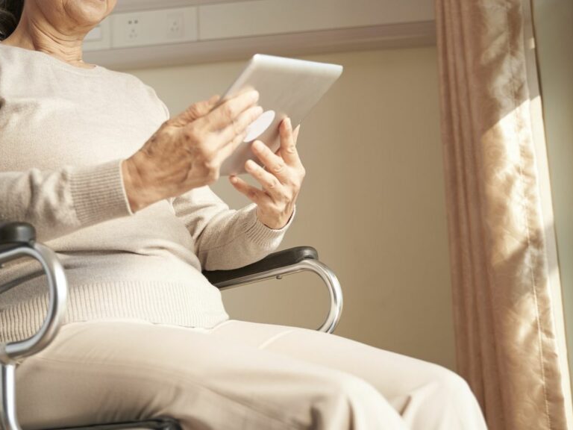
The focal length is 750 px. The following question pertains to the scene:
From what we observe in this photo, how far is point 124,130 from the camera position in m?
1.37

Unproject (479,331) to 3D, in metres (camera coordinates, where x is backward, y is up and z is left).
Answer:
(-2.17, -0.33, -0.55)

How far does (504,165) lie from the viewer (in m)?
1.91

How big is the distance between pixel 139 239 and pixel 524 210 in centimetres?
106

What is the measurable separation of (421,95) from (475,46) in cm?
87

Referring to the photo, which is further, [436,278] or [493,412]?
[436,278]

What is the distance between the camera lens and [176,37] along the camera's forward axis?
2920 mm

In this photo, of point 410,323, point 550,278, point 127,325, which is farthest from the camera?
point 410,323

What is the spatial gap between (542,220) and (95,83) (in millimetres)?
1114

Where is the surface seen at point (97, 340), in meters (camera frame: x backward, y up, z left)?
(-1.00, -0.17, 0.25)

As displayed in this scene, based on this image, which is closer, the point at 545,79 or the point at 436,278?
the point at 545,79

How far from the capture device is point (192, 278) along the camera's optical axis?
125cm

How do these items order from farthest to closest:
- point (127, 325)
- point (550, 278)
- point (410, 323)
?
point (410, 323)
point (550, 278)
point (127, 325)

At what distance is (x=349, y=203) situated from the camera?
286 centimetres

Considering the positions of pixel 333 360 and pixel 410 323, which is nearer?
pixel 333 360

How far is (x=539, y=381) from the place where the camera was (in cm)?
182

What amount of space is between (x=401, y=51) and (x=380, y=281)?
34.6 inches

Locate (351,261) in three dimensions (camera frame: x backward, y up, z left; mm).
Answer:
(-2833, -175, -241)

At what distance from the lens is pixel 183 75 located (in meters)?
2.98

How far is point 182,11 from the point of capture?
2.95 metres

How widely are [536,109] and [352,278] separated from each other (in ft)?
3.59

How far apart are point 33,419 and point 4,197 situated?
0.30 metres
